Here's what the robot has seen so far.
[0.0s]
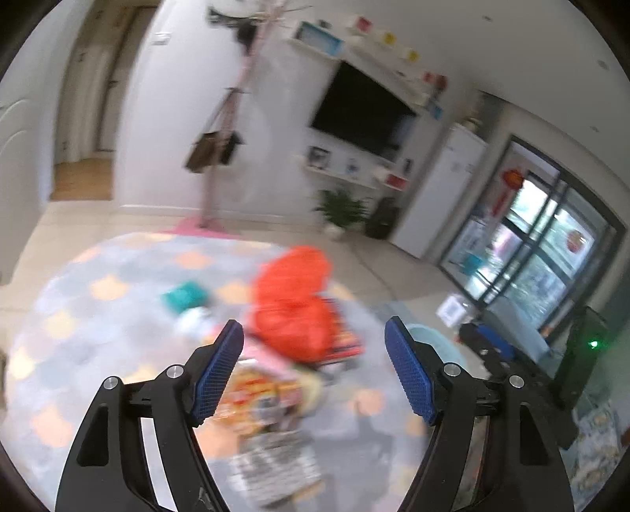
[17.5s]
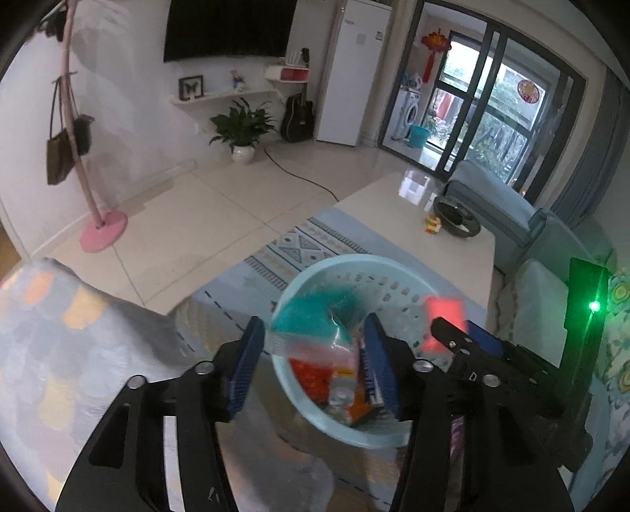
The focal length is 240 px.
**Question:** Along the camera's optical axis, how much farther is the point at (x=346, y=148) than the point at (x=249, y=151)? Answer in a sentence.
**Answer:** From the camera, the point at (x=346, y=148) is more distant than the point at (x=249, y=151) by 0.72 meters.

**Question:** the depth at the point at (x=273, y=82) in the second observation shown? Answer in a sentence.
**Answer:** The z-distance from the camera to the point at (x=273, y=82) in the second observation shown is 1.67 meters.

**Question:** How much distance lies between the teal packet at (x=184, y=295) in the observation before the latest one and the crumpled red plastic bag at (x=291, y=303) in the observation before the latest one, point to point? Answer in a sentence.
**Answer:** The teal packet at (x=184, y=295) in the observation before the latest one and the crumpled red plastic bag at (x=291, y=303) in the observation before the latest one sit about 0.14 meters from each other.

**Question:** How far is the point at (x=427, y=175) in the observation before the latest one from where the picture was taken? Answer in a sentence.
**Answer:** Measured from the camera, the point at (x=427, y=175) in the observation before the latest one is 2.42 meters away.

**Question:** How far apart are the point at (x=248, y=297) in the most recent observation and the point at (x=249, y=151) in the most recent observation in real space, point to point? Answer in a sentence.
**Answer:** The Euclidean distance from the point at (x=248, y=297) in the most recent observation to the point at (x=249, y=151) in the most recent observation measures 1.51 meters.

